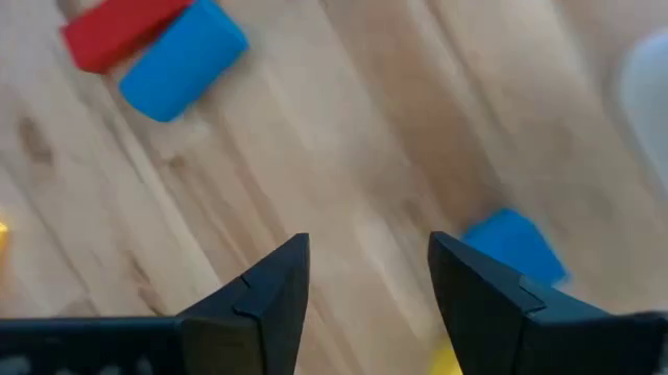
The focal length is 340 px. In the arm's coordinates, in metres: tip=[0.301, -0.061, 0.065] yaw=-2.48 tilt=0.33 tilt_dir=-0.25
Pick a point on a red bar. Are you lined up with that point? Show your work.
Red bar: at (123, 24)
Where the gripper would land: (386, 209)
Offset right in the image ≈ -0.140 m
Offset up in the image ≈ 0.099 m
Image right, in the arm's axes = (cos(yaw), sin(yaw)) = (cos(-2.48), sin(-2.48)) = (-0.789, -0.614)
Image up, in the arm's axes = (-sin(yaw), cos(yaw)) = (0.614, -0.789)
Move = offset right * image right + offset up * image up = -0.140 * (-0.789, -0.614) + 0.099 * (0.614, -0.789) = (0.171, 0.008) m
Target = tip + move = (0.301, -0.061) + (0.171, 0.008) = (0.472, -0.053) m
Length of the move = sqrt(0.171^2 + 0.008^2) = 0.171 m
Lined up (within 0.02 m)? 0.171 >= 0.02, so no
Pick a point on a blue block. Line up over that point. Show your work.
Blue block: at (506, 238)
Where the gripper would land: (386, 209)
Offset right in the image ≈ 0.054 m
Offset up in the image ≈ -0.008 m
Image right, in the arm's axes = (cos(yaw), sin(yaw)) = (cos(-2.48), sin(-2.48)) = (-0.789, -0.614)
Image up, in the arm's axes = (-sin(yaw), cos(yaw)) = (0.614, -0.789)
Move = offset right * image right + offset up * image up = 0.054 * (-0.789, -0.614) + (-0.008) * (0.614, -0.789) = (-0.048, -0.027) m
Target = tip + move = (0.301, -0.061) + (-0.048, -0.027) = (0.253, -0.088) m
Length of the move = sqrt((-0.048)^2 + (-0.027)^2) = 0.055 m
Lined up to begin with (within 0.02 m)? 0.055 >= 0.02, so no
